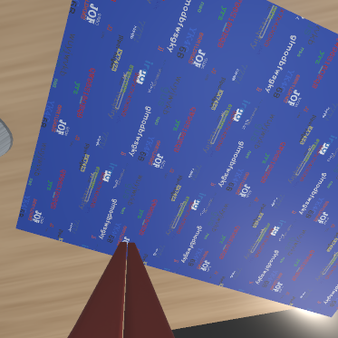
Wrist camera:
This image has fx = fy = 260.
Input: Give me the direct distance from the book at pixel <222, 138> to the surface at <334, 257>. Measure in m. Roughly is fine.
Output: Approximately 0.11 m
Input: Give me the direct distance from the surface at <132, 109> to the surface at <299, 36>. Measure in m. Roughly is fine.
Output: Approximately 0.08 m
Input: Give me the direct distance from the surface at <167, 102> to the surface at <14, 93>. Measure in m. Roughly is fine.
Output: Approximately 0.08 m
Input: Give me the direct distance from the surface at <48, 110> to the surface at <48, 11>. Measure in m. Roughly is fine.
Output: Approximately 0.05 m
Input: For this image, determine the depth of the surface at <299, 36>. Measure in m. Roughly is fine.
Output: Approximately 0.13 m
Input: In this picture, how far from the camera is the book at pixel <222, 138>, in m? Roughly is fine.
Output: Approximately 0.14 m
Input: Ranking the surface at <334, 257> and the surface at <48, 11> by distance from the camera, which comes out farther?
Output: The surface at <334, 257>
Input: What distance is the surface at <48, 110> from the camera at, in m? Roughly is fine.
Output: Approximately 0.12 m
